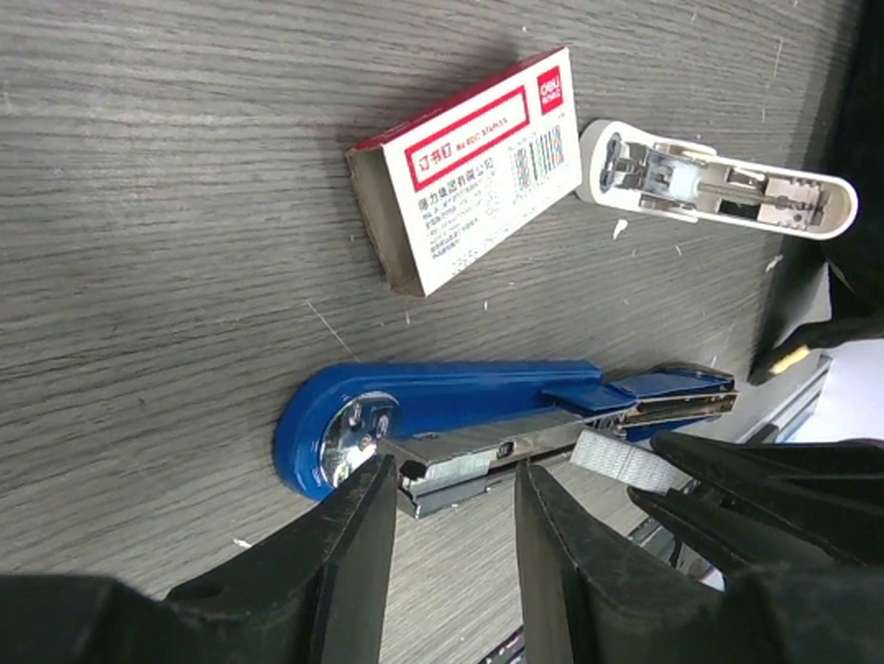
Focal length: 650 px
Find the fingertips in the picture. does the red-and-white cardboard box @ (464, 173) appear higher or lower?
Higher.
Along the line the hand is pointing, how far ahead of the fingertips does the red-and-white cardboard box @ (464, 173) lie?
About 5.7 centimetres.
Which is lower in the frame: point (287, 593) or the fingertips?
Point (287, 593).
